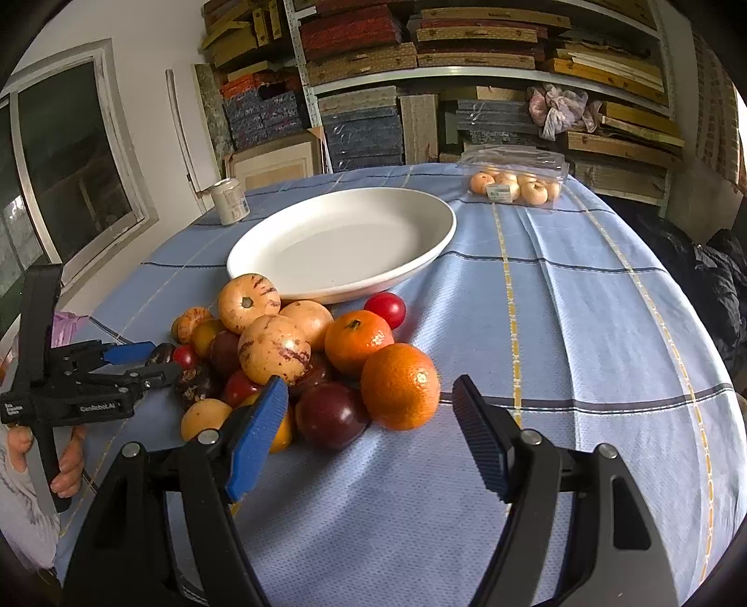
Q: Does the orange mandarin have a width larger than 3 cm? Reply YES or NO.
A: YES
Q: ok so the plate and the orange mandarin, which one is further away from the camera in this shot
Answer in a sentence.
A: Comparing the orange mandarin and the plate, the more distant object is the plate.
